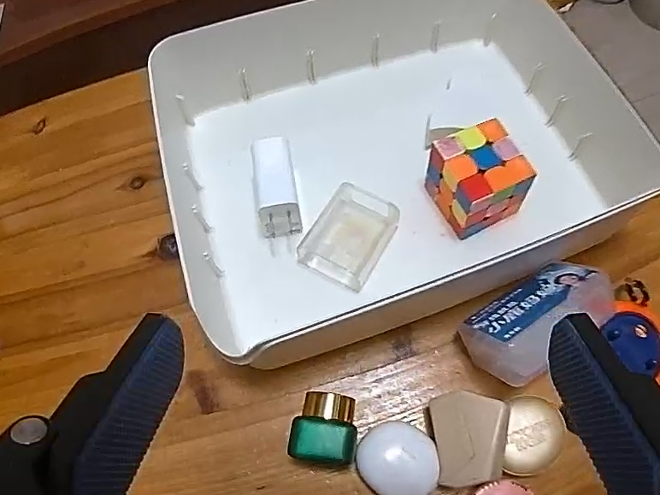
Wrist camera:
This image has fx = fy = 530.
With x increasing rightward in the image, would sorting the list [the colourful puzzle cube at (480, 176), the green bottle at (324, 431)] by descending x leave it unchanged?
yes
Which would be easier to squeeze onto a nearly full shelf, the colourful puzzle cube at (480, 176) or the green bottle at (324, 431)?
the green bottle
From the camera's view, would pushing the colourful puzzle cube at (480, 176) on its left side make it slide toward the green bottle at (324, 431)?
no
